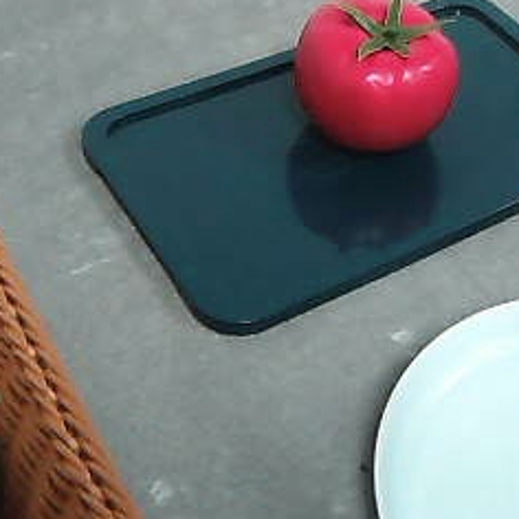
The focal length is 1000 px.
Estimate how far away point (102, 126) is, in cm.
51.7
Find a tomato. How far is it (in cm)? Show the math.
Pixel: (377, 71)
Endpoints: (295, 72), (458, 72)
Size in pixels = 458 − 295 = 163 px
Real size ≈ 8.1 cm
Depth = focal length × real size / size in pixels = 1000 × 8.1 / 163 = 49.7 cm
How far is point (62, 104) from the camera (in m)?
0.538
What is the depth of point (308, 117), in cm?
51.5
